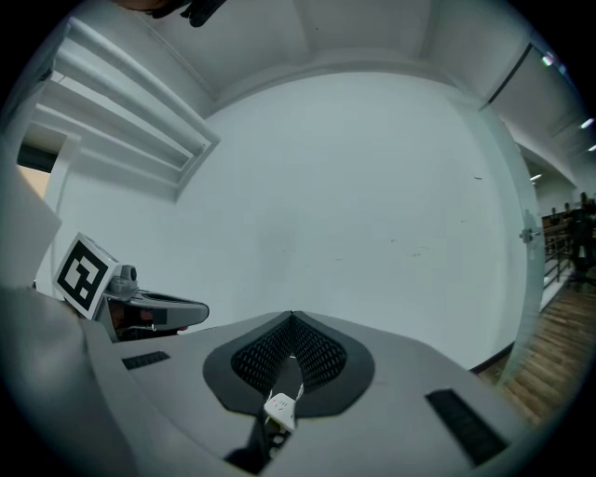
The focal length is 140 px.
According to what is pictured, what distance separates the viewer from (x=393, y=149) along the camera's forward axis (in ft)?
2.024

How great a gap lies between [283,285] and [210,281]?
485mm

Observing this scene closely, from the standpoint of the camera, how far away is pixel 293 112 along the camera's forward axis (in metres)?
0.803

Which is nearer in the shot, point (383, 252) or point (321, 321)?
point (321, 321)

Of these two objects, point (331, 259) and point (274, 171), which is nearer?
point (331, 259)

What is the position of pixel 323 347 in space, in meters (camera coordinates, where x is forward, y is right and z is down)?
(0.067, 0.015, 0.060)

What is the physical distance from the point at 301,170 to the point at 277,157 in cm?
19.0

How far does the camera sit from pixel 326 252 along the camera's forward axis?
0.654 m

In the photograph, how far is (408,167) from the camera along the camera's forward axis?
590 millimetres

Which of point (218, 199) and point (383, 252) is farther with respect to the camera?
point (218, 199)

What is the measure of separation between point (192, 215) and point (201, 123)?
2.303ft

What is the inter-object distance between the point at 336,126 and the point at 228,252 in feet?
3.340

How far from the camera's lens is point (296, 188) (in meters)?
0.727

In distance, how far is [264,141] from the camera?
82.5 centimetres

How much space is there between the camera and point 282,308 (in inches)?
26.13

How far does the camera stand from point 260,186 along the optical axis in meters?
0.785

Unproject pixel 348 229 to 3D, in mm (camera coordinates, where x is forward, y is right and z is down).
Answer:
(641, 249, -49)

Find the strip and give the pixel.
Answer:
[277, 408]
